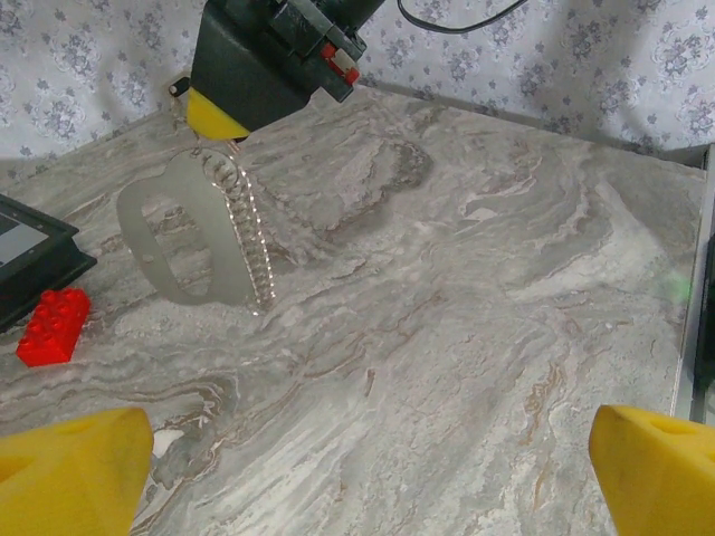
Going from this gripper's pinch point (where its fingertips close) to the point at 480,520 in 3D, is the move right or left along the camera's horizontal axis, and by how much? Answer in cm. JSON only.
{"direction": "right", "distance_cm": 7.0}

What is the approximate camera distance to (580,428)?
0.302 m

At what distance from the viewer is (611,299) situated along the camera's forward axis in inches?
15.15

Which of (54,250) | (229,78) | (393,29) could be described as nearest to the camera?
(229,78)

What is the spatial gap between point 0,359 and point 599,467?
0.428m

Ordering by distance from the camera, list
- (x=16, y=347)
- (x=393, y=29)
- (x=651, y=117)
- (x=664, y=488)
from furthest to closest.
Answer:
(x=393, y=29) → (x=651, y=117) → (x=16, y=347) → (x=664, y=488)

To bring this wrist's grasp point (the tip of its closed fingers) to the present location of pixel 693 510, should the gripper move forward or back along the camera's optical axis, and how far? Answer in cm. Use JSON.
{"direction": "back", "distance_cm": 2.7}

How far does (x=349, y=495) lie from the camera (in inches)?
10.74

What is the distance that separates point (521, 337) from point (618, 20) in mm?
468

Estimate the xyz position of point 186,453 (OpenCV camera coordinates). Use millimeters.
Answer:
(-119, 125, 292)

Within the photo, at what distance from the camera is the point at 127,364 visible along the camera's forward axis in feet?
1.126

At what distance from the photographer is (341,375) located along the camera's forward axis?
1.097 feet

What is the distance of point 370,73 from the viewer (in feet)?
2.638

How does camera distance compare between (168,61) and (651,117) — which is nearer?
(651,117)

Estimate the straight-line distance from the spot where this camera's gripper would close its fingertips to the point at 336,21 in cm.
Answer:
17.8

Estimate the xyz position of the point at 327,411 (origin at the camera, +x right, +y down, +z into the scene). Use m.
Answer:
(-0.025, 0.102, 0.313)

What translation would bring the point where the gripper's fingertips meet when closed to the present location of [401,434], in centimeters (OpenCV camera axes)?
(2.5, 7.9, 20.7)

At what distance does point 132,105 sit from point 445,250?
20.99 inches

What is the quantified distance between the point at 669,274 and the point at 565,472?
0.237 m

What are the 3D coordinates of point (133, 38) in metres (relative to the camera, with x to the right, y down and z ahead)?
(-0.329, -0.330, 0.621)

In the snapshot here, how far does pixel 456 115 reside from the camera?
642mm

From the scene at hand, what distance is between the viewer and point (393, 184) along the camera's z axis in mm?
514

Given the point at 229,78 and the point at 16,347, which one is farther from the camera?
the point at 16,347

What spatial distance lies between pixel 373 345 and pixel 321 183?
0.238 m

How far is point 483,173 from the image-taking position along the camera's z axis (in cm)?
53.0

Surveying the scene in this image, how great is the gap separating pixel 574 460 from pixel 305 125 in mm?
523
